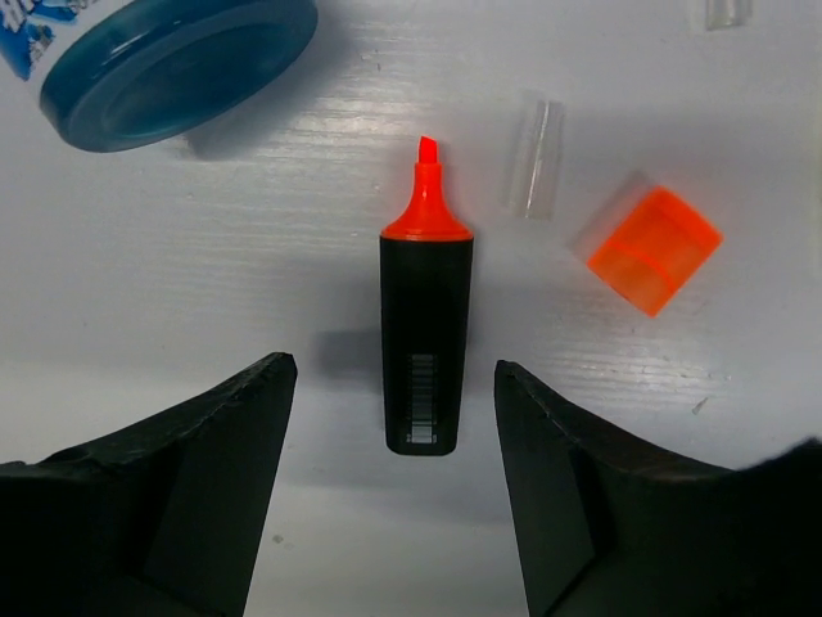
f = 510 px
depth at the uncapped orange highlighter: 15.0 cm
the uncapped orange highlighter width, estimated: 2.7 cm
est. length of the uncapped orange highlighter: 10.0 cm
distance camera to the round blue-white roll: 10.2 cm
